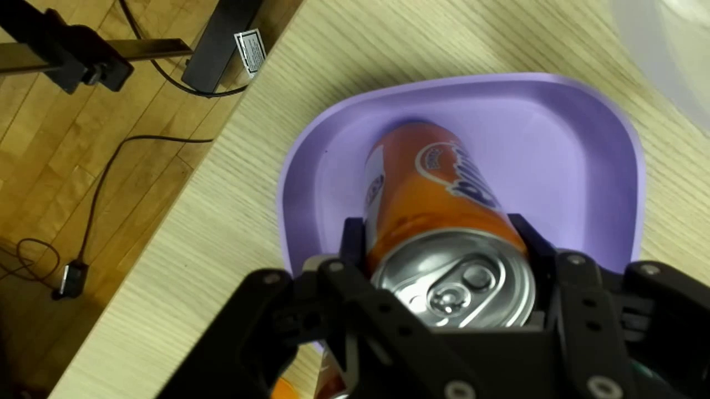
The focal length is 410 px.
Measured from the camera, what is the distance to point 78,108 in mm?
1009

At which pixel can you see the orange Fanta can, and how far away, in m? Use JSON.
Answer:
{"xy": [432, 199], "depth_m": 0.136}

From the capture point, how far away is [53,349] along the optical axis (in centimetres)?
134.4

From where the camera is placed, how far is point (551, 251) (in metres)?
0.133

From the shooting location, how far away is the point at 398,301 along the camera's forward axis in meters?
0.099

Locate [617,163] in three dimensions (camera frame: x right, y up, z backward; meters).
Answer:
(0.130, 0.018, -0.204)

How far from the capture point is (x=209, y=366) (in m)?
0.086

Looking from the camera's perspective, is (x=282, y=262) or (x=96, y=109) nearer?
(x=282, y=262)

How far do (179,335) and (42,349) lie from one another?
1453mm

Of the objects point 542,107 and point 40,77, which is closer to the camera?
point 542,107

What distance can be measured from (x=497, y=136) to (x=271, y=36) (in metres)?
0.801

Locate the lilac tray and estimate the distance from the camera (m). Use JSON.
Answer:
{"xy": [549, 161], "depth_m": 0.221}

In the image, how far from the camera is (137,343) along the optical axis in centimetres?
29.3

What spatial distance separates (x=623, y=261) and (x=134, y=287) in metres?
0.298

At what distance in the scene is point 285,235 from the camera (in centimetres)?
21.7

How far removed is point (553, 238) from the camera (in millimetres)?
238

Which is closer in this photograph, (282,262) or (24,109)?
(282,262)

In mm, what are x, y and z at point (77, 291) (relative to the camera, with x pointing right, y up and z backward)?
(-845, -279, -1230)

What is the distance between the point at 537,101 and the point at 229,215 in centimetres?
18.4
